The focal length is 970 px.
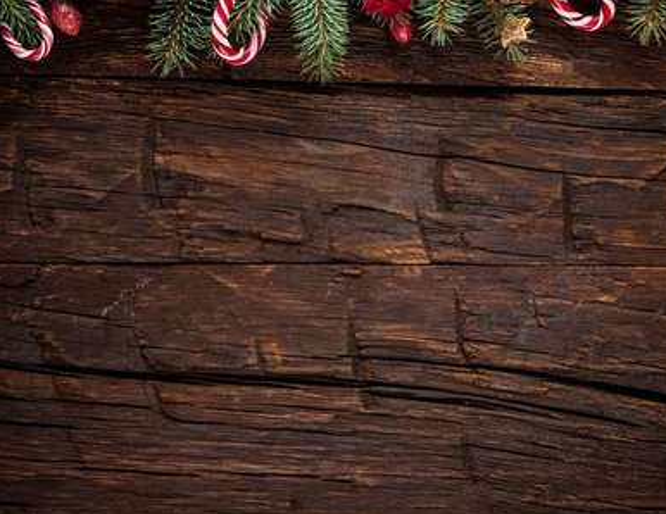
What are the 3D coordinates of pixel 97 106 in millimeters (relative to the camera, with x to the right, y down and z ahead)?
(-280, -180, 1166)

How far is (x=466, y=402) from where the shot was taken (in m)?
1.23

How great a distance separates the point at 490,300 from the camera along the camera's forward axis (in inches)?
47.6

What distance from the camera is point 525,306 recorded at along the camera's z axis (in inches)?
47.6

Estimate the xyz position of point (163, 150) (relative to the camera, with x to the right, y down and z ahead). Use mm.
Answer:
(-203, -127, 1172)

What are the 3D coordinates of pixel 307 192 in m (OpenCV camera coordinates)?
(-0.03, -0.08, 1.18)

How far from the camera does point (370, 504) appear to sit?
1245 millimetres

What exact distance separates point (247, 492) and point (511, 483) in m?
0.33

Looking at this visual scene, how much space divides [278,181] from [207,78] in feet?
0.49

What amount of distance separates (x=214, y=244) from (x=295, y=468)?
30 cm

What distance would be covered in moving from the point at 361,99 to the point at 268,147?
0.13 metres

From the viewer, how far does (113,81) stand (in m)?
1.16

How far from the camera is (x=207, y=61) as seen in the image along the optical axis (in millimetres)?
1163

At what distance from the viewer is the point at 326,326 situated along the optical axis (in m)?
1.21

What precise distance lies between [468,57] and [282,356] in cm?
43

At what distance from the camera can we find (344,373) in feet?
3.99

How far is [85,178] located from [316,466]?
0.45 metres

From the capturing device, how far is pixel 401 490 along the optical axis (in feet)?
4.07
